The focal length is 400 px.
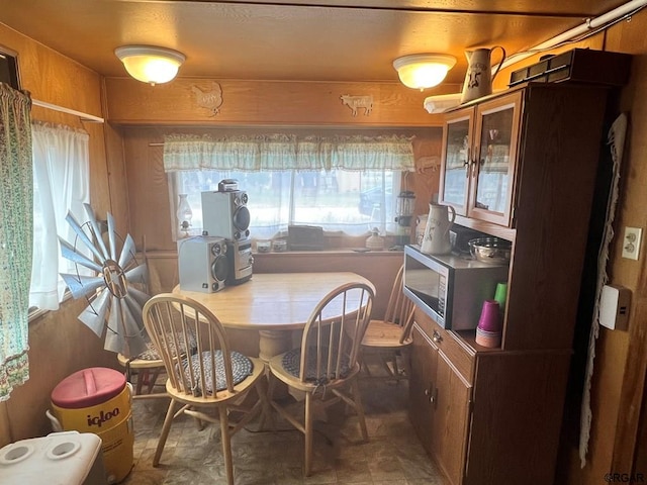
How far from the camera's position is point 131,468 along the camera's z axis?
2.01m

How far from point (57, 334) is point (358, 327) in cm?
158

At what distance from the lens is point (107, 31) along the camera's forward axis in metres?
1.80

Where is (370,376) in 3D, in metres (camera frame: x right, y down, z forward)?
(0.33, 0.94, 2.84)

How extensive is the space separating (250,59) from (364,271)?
5.49 feet

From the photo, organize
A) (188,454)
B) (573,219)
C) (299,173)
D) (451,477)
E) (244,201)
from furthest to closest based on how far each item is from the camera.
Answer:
(299,173) → (244,201) → (188,454) → (451,477) → (573,219)

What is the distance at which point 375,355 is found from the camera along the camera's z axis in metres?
3.17

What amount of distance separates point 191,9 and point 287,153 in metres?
1.50

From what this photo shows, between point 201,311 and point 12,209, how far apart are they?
0.83 metres

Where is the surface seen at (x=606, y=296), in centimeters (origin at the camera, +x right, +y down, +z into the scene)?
(105, 20, 150)

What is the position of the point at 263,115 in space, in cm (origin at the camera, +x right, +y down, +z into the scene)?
(-41, -86, 273)

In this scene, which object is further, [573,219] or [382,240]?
[382,240]

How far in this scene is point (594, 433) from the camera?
162 cm

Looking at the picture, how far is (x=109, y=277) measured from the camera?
2.24 m

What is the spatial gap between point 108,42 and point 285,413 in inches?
83.0

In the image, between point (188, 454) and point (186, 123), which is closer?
point (188, 454)

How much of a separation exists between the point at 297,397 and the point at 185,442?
679 millimetres

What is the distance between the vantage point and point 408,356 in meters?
2.67

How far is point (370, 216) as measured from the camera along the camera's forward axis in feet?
10.6

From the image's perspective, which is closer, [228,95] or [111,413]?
[111,413]

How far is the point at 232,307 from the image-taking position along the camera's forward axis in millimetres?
2234

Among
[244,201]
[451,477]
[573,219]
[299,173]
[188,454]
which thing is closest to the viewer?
[573,219]

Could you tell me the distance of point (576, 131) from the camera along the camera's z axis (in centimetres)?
144
